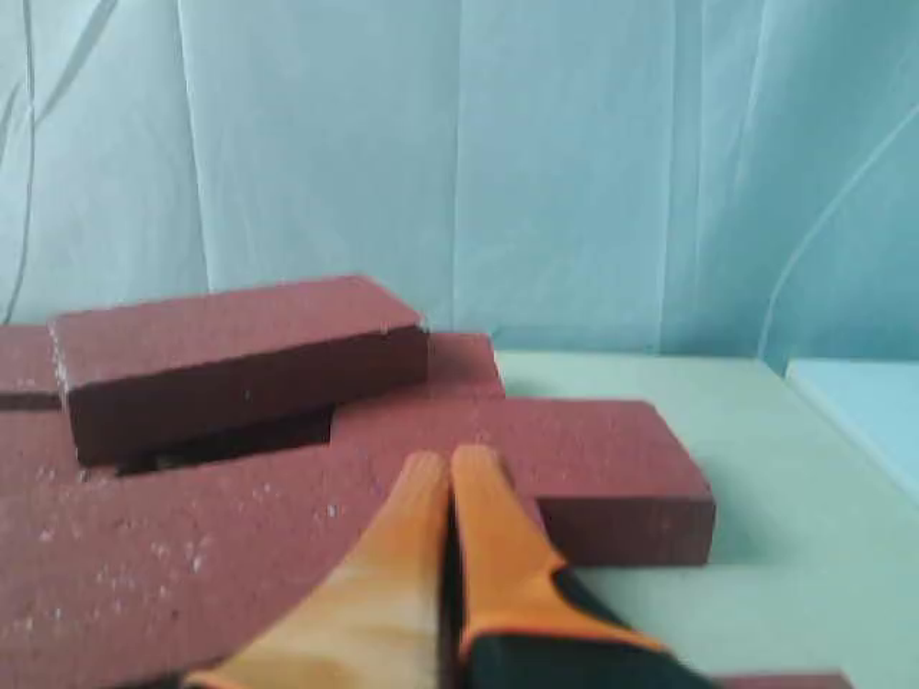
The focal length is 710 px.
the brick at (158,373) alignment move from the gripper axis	left by 0.173 metres; down by 0.107 metres
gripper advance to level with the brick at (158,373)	0.282 metres
